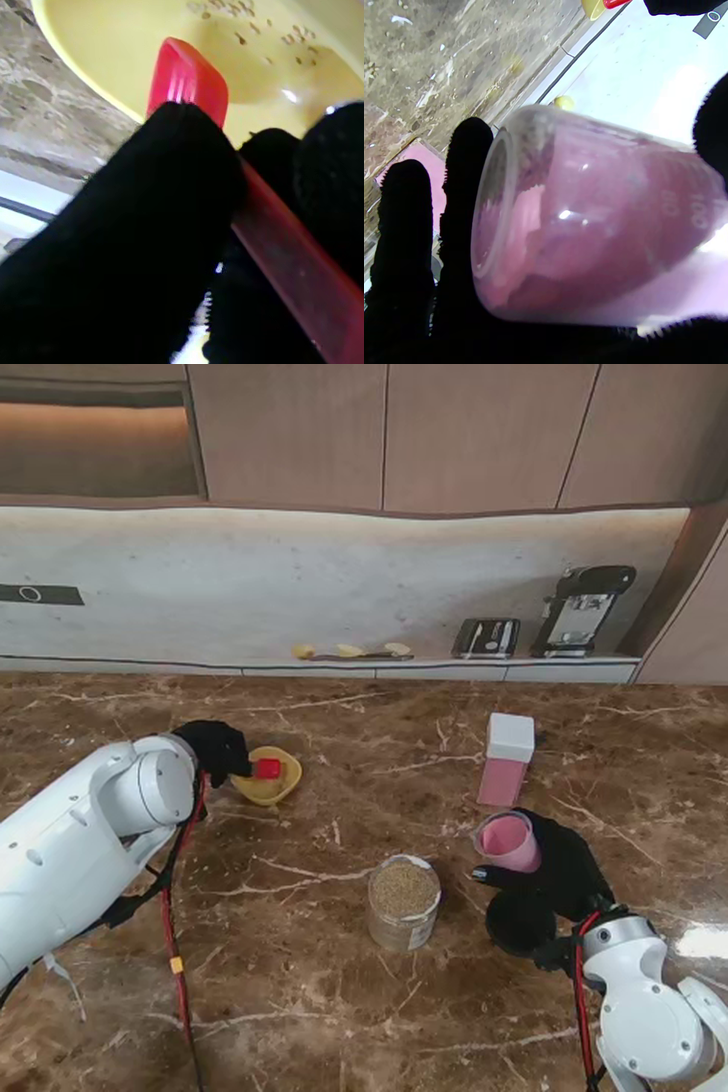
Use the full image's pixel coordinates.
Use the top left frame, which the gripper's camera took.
Find the depth of the yellow bowl at <197, 6>. I need it in mm. Leave out the unit. -> 161
Distance of point <30, 261> from the lens, in mm? Leave out the unit. -> 75
Roughly how far is point <251, 85> from the yellow bowl at <197, 6> in the actual scene, in mm? Leave out the unit. -> 30
